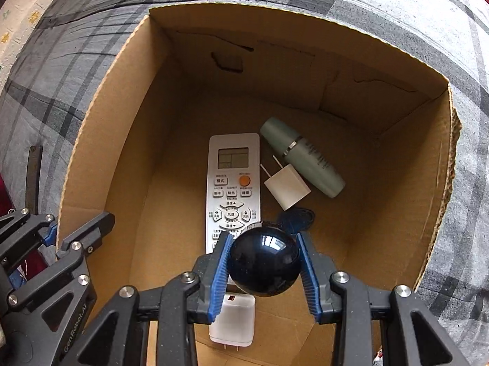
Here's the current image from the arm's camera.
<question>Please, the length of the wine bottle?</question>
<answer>not in the image</answer>
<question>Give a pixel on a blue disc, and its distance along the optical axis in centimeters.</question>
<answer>(298, 219), 18.8 cm</answer>
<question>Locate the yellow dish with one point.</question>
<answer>not in the image</answer>
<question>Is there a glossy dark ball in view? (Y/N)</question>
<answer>Y</answer>
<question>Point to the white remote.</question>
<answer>(232, 188)</answer>
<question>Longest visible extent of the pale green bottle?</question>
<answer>8.8 cm</answer>
